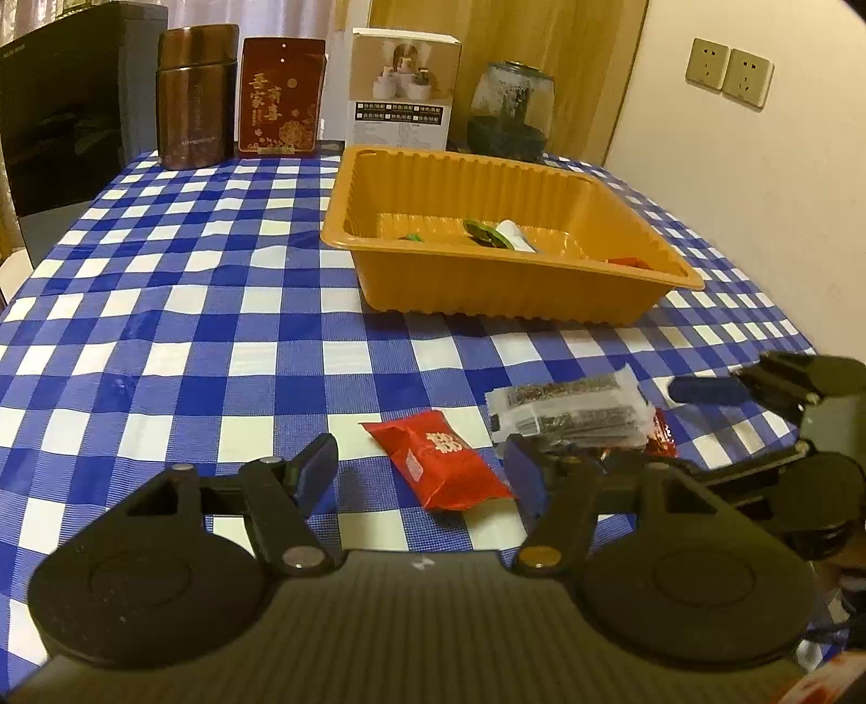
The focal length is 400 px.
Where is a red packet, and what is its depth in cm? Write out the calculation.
Location: (441, 460)
Opposite edges: (407, 482), (464, 441)
Span in pixels = √((464 - 407)² + (482 - 441)²) = 70 px
Real span ≈ 3.0 cm
Distance = focal length × real span / span in pixels = 400 × 3.0 / 70 = 17.1 cm
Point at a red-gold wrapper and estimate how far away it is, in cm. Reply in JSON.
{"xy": [660, 436], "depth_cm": 18.3}
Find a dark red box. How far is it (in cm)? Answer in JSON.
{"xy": [281, 98], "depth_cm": 42.3}
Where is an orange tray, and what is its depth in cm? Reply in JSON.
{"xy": [622, 297], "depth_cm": 26.7}
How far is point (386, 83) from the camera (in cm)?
41.7
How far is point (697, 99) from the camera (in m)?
0.464
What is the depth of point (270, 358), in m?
0.222
